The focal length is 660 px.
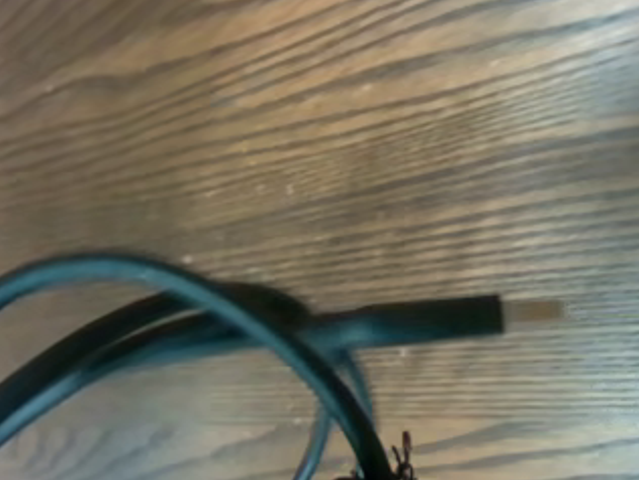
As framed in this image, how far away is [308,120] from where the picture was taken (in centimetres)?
21.8

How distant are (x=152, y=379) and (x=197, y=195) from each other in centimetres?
10.7

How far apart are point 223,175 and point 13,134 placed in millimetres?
116

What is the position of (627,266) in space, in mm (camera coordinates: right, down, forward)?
(87, 7, 177)

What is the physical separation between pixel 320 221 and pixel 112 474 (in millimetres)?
227

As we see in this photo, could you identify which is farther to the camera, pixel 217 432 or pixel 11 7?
pixel 217 432

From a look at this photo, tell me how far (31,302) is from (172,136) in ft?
0.474

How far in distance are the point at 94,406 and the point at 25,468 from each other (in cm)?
11.2

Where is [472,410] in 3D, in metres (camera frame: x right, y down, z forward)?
(0.054, 0.060, 0.224)

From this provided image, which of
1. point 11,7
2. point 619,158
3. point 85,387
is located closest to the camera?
point 619,158

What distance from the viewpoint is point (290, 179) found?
0.756ft

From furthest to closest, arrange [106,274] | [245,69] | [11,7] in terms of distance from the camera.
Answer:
[106,274], [11,7], [245,69]

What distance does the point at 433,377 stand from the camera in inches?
8.95

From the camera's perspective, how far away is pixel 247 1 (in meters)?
0.215

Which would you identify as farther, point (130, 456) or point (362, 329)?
point (130, 456)

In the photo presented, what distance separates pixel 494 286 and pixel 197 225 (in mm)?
121

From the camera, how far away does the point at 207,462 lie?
31.9 cm

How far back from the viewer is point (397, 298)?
224 mm

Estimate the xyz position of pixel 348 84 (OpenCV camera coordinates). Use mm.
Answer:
(10, -48, 205)

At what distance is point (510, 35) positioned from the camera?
173mm

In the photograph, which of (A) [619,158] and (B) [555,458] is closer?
(A) [619,158]

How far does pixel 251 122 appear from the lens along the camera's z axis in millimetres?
231

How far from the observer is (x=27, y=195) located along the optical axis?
1.036 ft
